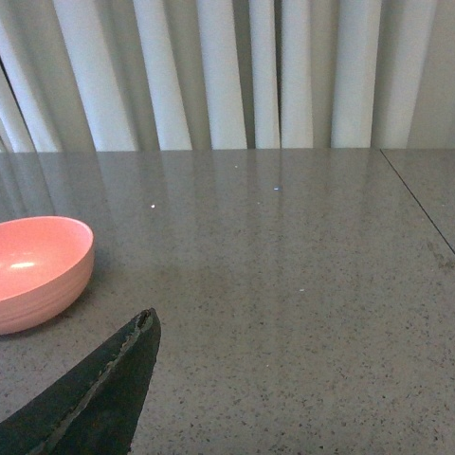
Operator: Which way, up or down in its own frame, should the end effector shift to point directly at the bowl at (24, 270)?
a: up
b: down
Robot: b
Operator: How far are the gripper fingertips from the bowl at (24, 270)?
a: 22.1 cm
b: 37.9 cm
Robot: b
